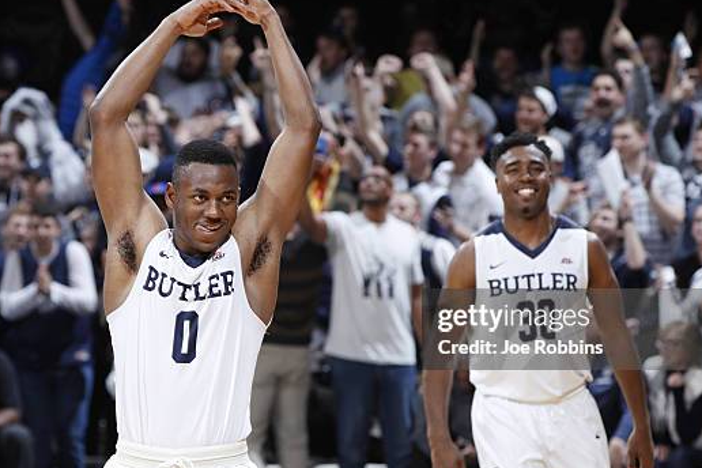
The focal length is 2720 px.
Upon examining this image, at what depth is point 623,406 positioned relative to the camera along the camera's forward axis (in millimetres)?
15661

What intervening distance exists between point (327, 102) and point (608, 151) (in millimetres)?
3246

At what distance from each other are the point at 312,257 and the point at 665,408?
2.53 meters

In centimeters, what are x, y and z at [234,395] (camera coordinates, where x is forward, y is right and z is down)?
(851, -36, 50)

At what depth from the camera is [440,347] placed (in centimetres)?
1235

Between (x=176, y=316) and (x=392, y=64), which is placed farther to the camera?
(x=392, y=64)

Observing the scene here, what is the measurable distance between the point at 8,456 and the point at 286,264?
204cm

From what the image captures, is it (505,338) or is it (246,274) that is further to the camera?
(505,338)

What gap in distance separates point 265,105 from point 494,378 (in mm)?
7131

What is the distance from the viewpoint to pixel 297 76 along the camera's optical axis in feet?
29.4

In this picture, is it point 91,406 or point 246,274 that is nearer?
point 246,274

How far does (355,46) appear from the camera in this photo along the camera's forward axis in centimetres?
2152

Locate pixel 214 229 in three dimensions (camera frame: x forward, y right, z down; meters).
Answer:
(8.58, -0.43, -0.02)

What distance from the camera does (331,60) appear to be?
821 inches

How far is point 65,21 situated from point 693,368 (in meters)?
10.8

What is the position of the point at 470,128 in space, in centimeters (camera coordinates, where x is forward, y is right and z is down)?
(1796, 79, -70)

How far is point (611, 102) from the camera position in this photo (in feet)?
60.5

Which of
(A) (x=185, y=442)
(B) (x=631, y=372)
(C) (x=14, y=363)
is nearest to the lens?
(A) (x=185, y=442)

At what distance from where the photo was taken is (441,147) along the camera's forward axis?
763 inches

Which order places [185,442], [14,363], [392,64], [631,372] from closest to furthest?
[185,442] < [631,372] < [14,363] < [392,64]

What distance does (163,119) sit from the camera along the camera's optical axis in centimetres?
1939

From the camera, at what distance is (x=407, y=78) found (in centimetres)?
2108

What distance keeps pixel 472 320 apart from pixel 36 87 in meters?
12.9
